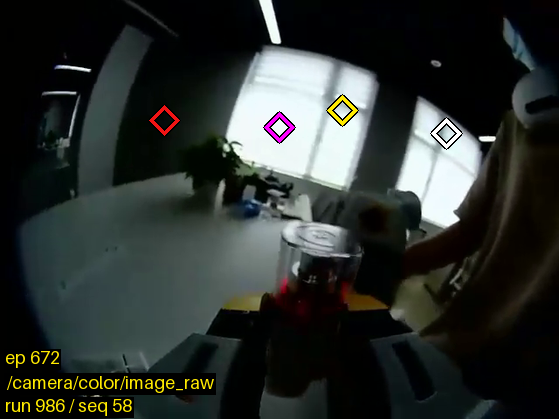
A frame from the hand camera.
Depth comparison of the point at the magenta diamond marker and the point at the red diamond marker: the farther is the point at the magenta diamond marker.
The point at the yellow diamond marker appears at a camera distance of 2.0 m.
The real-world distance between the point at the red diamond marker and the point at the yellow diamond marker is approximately 1.9 m.
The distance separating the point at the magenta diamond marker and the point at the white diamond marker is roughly 2.5 m.
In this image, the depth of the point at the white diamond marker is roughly 1.9 m.
